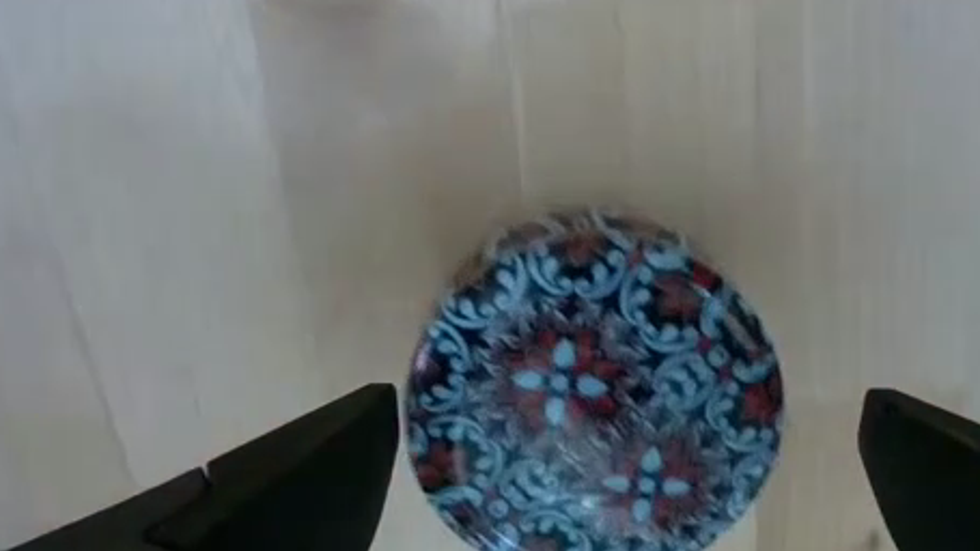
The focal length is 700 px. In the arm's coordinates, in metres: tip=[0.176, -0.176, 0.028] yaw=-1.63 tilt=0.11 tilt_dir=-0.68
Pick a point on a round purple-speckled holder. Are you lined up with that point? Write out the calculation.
Round purple-speckled holder: at (595, 394)
Going straight down, the gripper lands at: (626, 416)
Gap right in the image ≈ -0.005 m
Gap up in the image ≈ 0.005 m
Image right, in the arm's axes = (cos(yaw), sin(yaw)) = (cos(-1.63), sin(-1.63)) = (-0.059, -0.998)
Image up, in the arm's axes = (-sin(yaw), cos(yaw)) = (0.998, -0.059)
Move = gap right × image right + gap up × image up = -0.005 × (-0.059, -0.998) + 0.005 × (0.998, -0.059) = (0.005, 0.005) m
New position = tip + move = (0.176, -0.176) + (0.005, 0.005) = (0.181, -0.171) m
Length of the move = √(0.005² + 0.005²) = 0.007 m
Lined up (within 0.02 m)? 0.007 < 0.02, so yes
